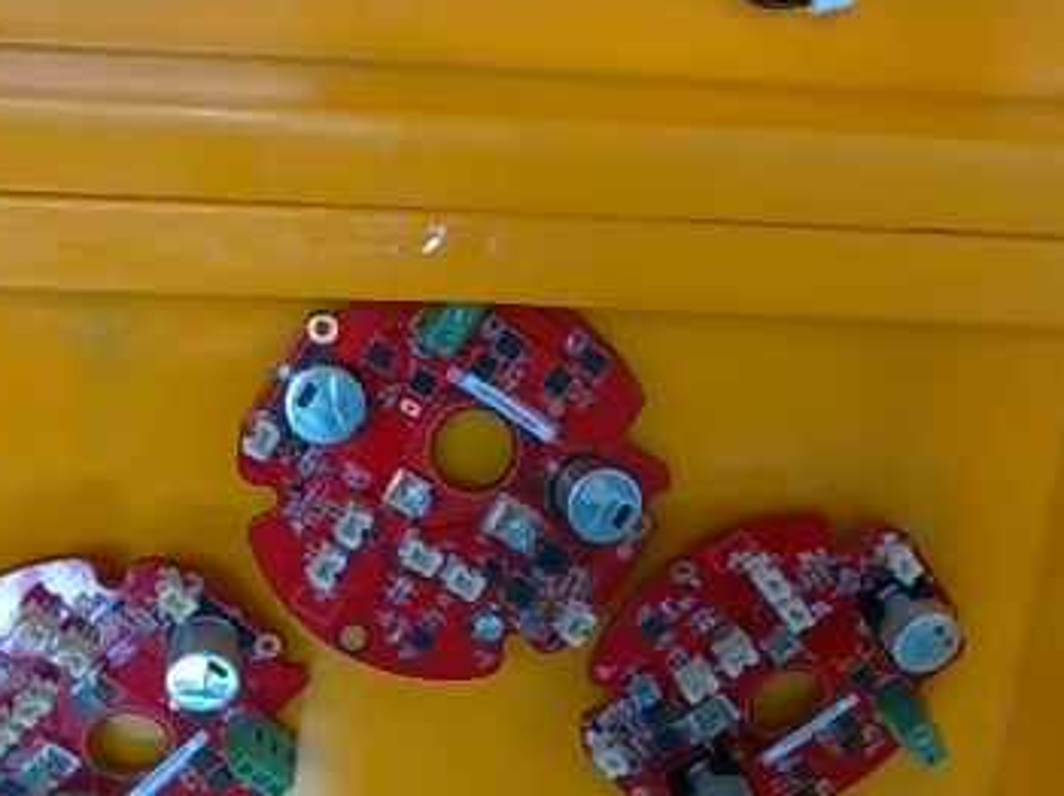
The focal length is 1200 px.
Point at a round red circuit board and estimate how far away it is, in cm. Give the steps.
Position in the image: (366, 533)
Edges: (278, 492), (658, 492)
Apparent size = 658 - 278 = 380 px
True size ≈ 8.6 cm
Distance from the camera = focal length * true size / apparent size = 1200 * 8.6 / 380 = 27.2 cm
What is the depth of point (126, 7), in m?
0.238
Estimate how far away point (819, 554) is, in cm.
27.1
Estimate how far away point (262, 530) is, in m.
0.261
